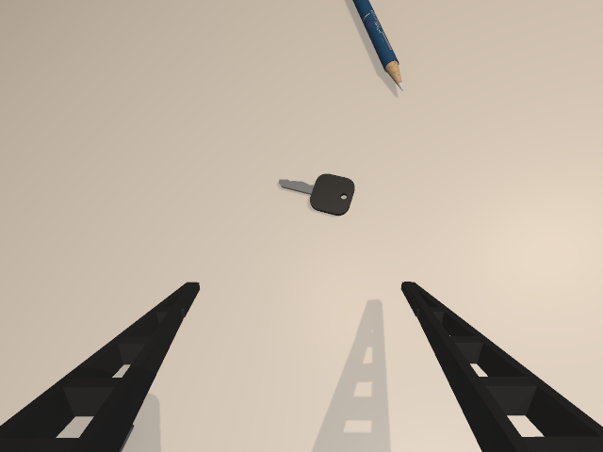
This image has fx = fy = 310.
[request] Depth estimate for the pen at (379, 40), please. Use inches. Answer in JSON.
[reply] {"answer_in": 8.7}
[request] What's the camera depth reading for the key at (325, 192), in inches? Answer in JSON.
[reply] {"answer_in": 7.7}
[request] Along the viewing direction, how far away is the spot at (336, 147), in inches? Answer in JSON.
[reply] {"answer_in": 8.2}
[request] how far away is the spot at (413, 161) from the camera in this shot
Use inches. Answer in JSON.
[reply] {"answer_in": 7.7}
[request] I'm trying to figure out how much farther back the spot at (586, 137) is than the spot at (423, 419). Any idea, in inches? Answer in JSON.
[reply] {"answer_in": 1.3}
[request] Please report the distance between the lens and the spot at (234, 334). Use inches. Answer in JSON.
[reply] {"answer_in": 7.0}
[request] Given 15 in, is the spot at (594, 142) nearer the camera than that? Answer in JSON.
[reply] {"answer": true}
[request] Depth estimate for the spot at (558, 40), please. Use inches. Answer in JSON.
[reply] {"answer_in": 8.2}
